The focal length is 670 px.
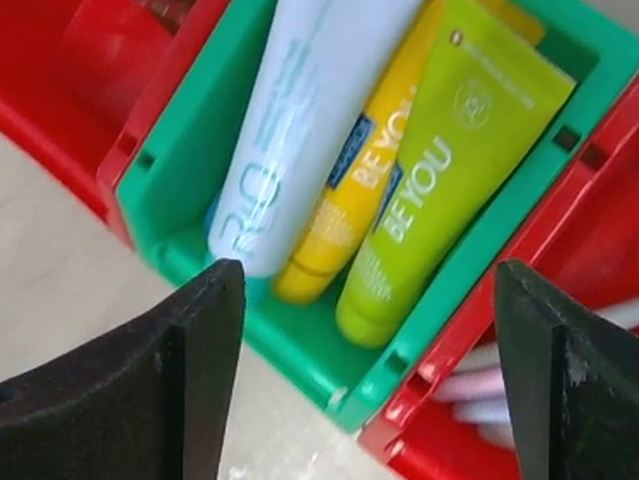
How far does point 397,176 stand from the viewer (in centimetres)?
22.0

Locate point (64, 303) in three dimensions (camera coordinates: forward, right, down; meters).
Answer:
(0.357, -0.130, 0.032)

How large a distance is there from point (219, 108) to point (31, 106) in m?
0.121

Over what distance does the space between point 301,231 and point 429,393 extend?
0.078m

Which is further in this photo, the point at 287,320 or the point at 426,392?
the point at 287,320

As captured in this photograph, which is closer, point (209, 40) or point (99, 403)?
point (99, 403)

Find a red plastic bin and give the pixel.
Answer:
(636, 151)

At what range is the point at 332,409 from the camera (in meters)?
0.261

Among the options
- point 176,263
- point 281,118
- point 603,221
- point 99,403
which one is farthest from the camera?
point 176,263

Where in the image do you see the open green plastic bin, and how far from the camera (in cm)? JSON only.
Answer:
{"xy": [183, 151], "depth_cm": 23.9}

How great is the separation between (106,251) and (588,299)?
0.229m

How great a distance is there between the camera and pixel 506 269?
137mm

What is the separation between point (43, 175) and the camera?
352mm

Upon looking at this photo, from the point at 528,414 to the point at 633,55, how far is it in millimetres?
119

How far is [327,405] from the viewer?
0.862 feet

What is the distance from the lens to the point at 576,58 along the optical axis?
192mm

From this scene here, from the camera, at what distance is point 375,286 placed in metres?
0.246

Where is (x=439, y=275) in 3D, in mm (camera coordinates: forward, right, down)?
(211, 38, 11)

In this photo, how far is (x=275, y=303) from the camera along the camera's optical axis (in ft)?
0.908
